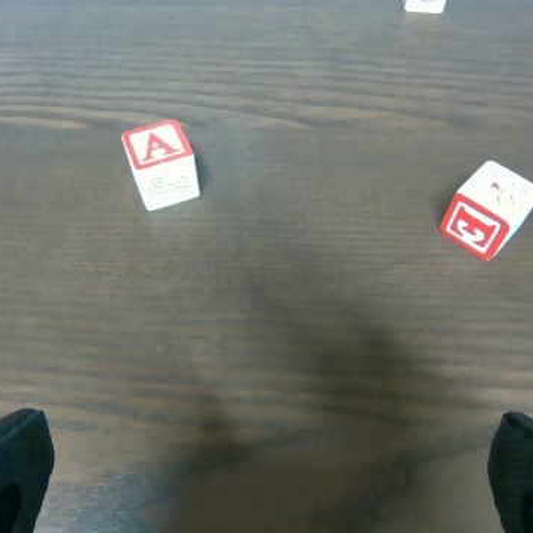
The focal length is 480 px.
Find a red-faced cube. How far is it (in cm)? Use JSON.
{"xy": [160, 153], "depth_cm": 23.5}
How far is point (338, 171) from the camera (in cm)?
27.2
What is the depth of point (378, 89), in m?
0.314
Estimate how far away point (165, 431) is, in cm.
19.1
